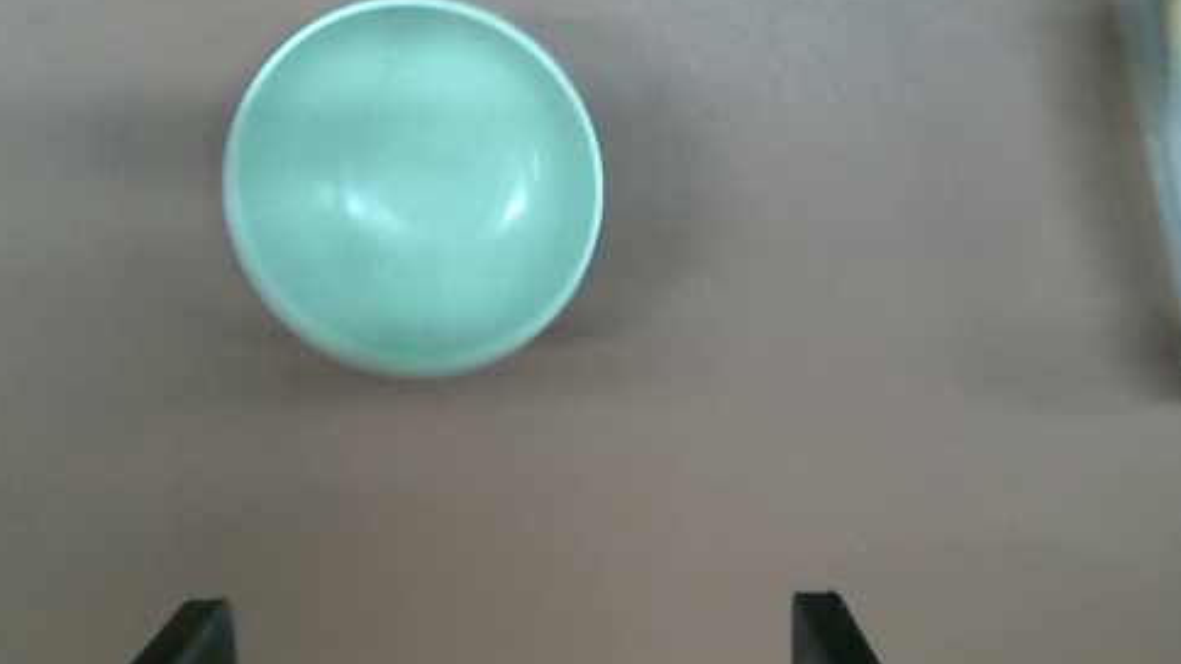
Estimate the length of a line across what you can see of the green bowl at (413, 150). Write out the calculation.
Actual size ~ 13.9 cm
Edges: (225, 185), (601, 185)
Apparent size = 601 - 225 = 376 px
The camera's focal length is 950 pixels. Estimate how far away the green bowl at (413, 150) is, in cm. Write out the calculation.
Depth = focal length * actual size / apparent size = 950 * 13.9 / 376 = 35.1 cm
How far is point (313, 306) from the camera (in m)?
0.37
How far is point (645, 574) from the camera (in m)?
0.43
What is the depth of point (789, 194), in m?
0.39
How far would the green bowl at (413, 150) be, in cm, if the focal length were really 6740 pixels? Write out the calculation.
Depth = focal length * actual size / apparent size = 6740 * 13.9 / 376 = 249.2 cm
